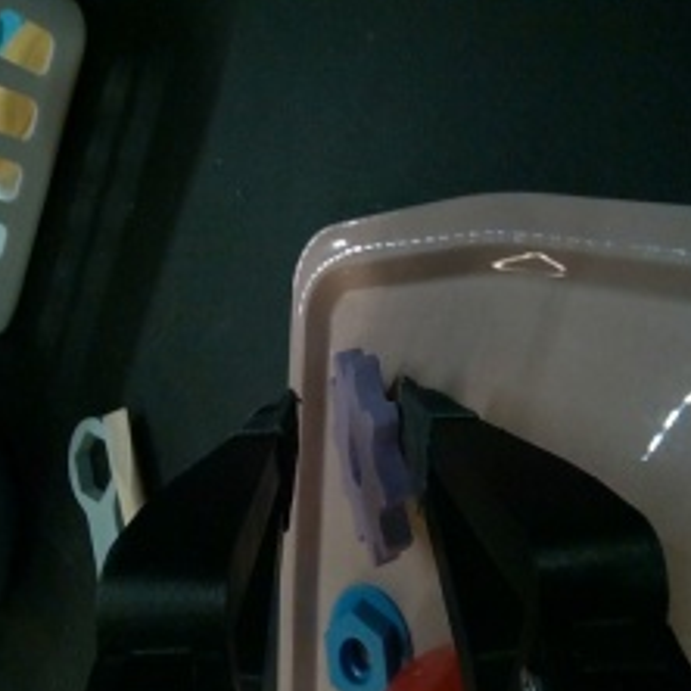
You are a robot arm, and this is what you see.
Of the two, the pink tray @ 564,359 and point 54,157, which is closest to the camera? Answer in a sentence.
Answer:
The pink tray @ 564,359 sits closer.
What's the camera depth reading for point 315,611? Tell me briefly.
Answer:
Roughly 18.4 cm from the viewpoint.
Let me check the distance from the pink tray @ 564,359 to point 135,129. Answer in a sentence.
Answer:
The distance is about 20.9 cm.
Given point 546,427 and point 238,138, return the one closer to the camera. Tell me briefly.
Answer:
Point 546,427, it seems.
